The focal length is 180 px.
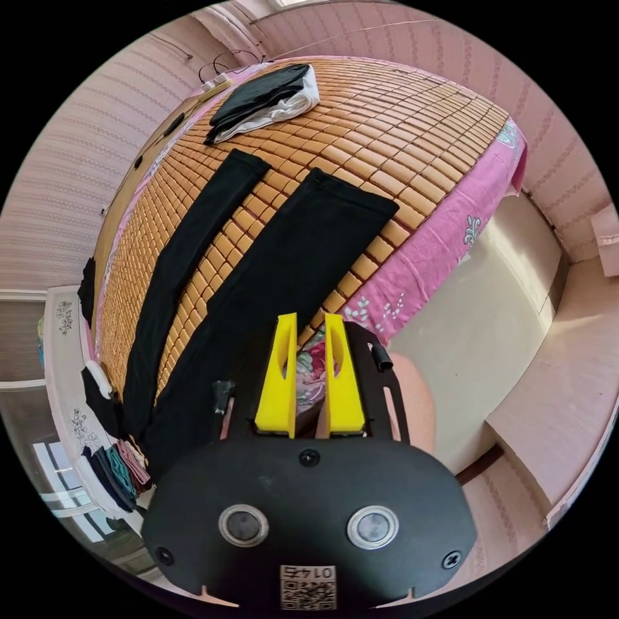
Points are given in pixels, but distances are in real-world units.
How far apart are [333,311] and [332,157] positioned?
19.3 centimetres

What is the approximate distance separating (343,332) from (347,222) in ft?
0.41

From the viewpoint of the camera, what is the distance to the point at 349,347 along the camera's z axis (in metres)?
0.09

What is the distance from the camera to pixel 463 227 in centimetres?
14.5

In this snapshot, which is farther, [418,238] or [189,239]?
[189,239]

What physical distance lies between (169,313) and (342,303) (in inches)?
11.60

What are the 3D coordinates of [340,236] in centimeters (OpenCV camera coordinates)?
(2.9, -7.9, 17.0)

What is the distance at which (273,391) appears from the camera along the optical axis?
0.07 metres

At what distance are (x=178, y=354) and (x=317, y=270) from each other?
0.28m

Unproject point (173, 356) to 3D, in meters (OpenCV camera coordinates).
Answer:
(-0.251, 0.074, 0.268)

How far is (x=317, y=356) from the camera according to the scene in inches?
7.51

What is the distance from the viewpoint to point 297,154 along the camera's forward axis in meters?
0.19

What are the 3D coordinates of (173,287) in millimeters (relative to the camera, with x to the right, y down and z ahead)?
(-233, -48, 252)

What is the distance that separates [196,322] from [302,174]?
254 millimetres

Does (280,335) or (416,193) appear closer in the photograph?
(280,335)

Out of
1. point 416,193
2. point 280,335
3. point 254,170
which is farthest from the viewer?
point 254,170

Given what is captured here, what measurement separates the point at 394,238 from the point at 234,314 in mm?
198

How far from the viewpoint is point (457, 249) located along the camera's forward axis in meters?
0.16

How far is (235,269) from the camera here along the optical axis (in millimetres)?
210

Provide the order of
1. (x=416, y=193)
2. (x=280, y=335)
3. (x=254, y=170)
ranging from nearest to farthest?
(x=280, y=335)
(x=416, y=193)
(x=254, y=170)

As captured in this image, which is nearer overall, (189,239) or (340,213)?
(340,213)

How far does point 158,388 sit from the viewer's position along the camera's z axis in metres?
0.30

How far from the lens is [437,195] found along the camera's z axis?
0.451 feet
